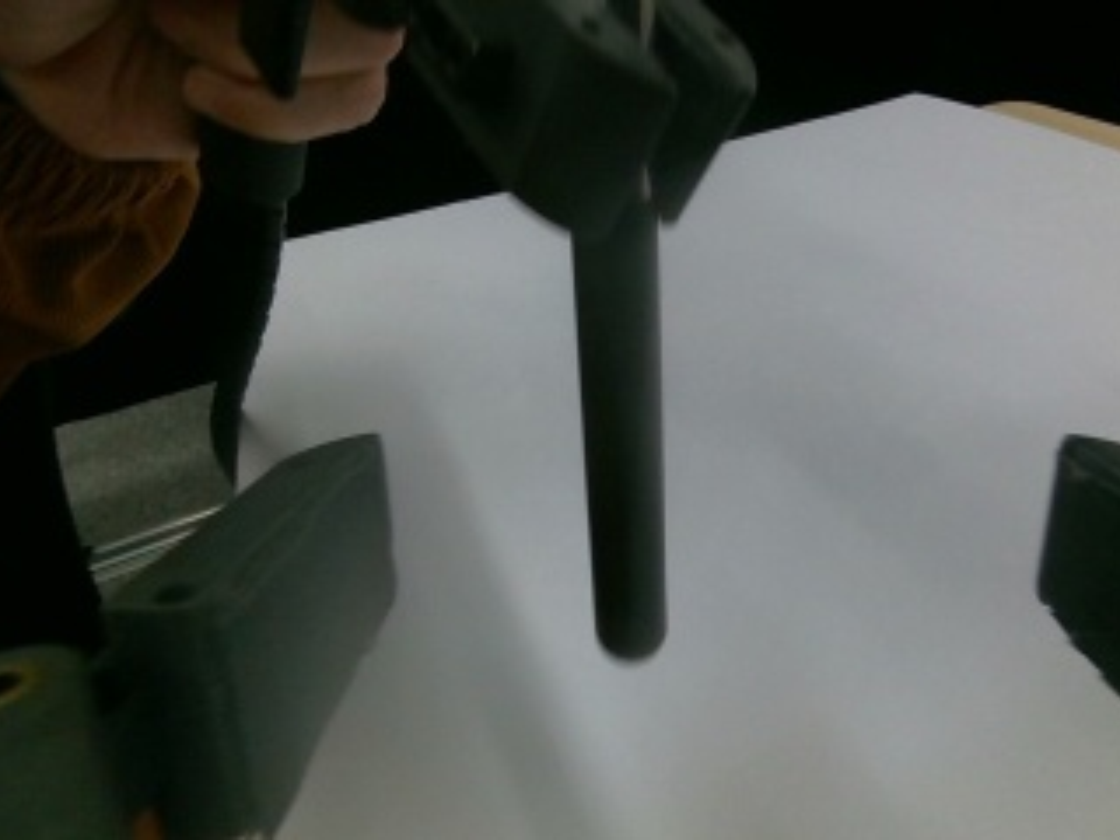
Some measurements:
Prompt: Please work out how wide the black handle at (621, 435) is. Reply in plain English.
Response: Probably around 1.1 centimetres.

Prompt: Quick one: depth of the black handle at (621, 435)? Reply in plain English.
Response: About 10.8 centimetres.

